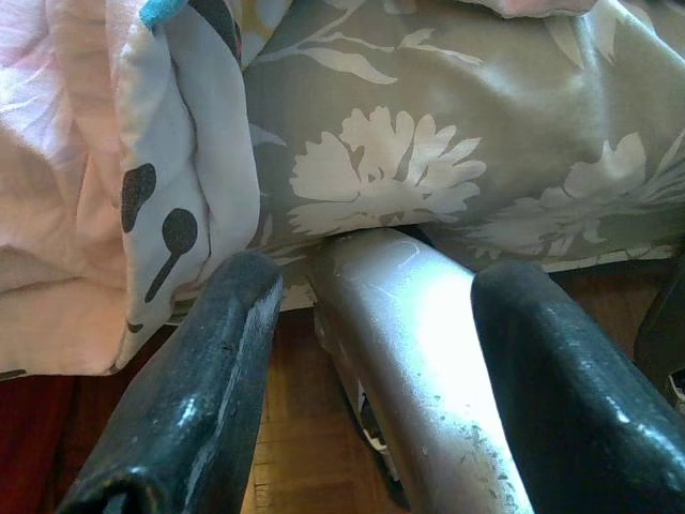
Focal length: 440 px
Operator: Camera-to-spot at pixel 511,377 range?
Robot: Around 0.080 m
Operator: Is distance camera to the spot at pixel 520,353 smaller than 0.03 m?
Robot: No
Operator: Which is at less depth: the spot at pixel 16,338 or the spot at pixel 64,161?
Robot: The spot at pixel 64,161
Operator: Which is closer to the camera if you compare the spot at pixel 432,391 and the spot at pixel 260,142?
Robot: The spot at pixel 432,391
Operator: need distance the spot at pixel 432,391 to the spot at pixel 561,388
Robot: Around 0.076 m
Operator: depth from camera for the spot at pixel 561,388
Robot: Around 0.063 m
